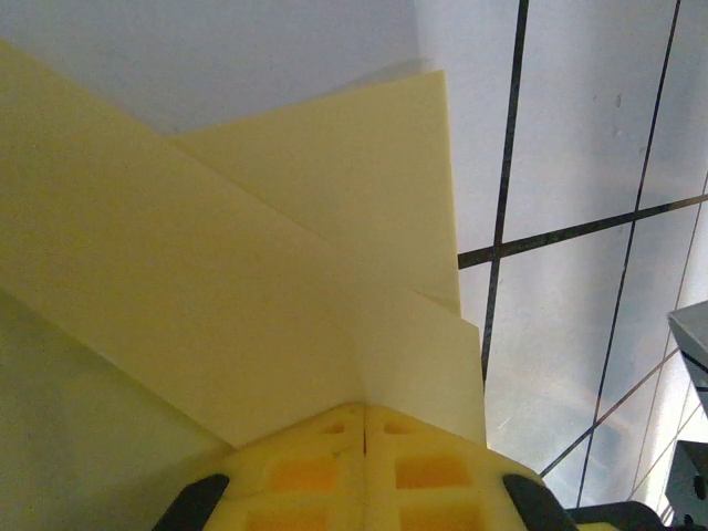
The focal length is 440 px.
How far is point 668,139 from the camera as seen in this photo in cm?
18.1

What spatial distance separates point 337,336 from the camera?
8.1 cm

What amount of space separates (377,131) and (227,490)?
0.207 ft

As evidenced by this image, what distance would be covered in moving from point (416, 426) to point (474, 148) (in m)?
0.061

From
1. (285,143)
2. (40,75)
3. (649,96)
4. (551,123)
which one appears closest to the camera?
(40,75)

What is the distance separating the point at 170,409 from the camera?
65 millimetres

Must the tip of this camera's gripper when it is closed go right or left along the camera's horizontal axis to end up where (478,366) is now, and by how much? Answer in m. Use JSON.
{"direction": "right", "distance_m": 0.033}

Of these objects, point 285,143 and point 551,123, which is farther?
point 551,123

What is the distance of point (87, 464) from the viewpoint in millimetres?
60

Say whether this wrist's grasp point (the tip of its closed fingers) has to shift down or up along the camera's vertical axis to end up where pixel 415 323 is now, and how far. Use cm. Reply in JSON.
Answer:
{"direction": "up", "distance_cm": 2.2}

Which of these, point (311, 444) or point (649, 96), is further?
point (649, 96)

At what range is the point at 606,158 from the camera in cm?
14.6

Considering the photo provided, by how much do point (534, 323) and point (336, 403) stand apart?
8.3 cm

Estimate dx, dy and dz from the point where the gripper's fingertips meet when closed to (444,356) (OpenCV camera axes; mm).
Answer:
(21, -13, 11)

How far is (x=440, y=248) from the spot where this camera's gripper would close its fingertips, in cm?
4.3

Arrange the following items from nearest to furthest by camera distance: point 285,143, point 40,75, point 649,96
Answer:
point 40,75 → point 285,143 → point 649,96

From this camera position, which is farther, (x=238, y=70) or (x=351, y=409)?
(x=351, y=409)

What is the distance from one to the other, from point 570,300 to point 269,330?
122mm

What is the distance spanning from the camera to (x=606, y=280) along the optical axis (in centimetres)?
17.2

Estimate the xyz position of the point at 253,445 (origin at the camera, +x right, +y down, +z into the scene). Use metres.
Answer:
(-0.017, 0.030, 0.074)

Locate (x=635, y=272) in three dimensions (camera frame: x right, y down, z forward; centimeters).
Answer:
(12.6, 0.2, 19.2)

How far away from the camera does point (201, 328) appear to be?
64mm

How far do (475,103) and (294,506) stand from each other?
0.278 ft

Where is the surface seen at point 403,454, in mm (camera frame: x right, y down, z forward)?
(8, 30, 71)

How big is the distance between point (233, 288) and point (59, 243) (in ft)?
0.076

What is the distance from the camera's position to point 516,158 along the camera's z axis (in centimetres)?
11.0

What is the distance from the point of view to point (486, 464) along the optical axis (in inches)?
2.64
